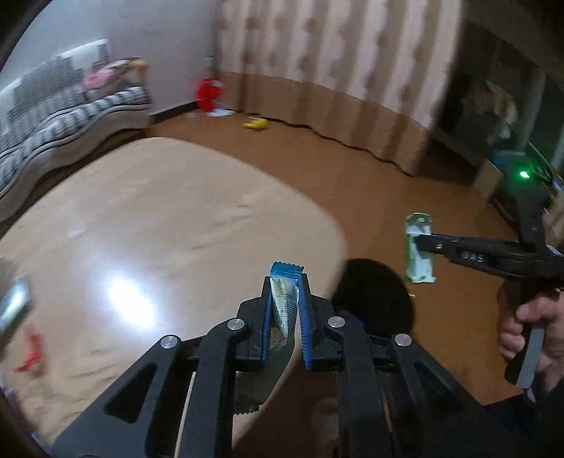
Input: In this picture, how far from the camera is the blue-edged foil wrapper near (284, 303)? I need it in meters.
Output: About 0.103 meters.
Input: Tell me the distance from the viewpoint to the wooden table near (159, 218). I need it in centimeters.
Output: The depth is 24.4 centimeters.
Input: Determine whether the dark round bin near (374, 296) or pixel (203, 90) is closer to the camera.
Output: The dark round bin near (374, 296) is closest.
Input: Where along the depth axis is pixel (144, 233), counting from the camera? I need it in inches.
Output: Looks like 8.8 inches.
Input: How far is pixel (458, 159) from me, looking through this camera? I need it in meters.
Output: Approximately 2.100 meters.
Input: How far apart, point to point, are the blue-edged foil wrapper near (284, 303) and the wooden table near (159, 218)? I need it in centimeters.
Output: I'd say 21.8 centimeters.
